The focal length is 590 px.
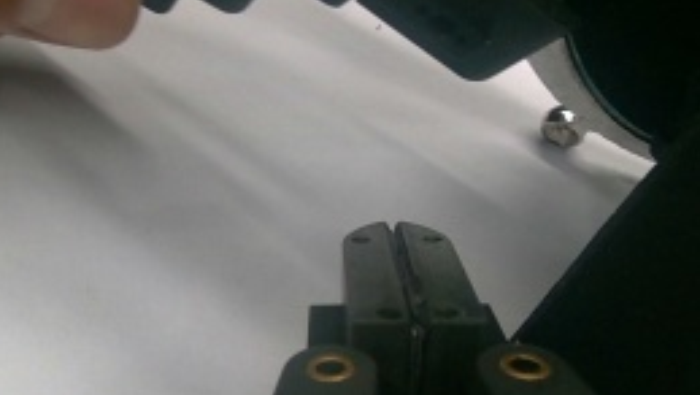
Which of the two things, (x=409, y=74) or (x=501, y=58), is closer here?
(x=501, y=58)

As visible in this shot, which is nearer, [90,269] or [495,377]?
[495,377]

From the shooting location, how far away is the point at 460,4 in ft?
0.367

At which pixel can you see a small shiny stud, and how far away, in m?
[558,125], 0.175 m

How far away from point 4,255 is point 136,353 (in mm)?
41

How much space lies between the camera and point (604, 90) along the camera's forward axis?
0.137 m

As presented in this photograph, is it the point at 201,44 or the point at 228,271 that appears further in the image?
the point at 201,44

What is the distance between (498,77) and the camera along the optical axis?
0.192 metres

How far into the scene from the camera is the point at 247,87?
0.577ft

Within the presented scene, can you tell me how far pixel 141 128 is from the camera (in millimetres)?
161

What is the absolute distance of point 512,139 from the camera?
0.572ft

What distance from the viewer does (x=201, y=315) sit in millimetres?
127

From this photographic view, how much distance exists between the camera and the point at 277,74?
182 millimetres

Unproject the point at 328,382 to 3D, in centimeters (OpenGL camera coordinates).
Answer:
(-0.2, -2.0, -6.4)

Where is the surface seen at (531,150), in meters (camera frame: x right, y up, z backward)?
(0.052, 0.014, -0.172)

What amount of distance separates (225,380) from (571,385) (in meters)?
0.076

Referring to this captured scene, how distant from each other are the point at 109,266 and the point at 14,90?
6.8 centimetres

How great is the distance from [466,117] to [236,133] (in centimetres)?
6.8
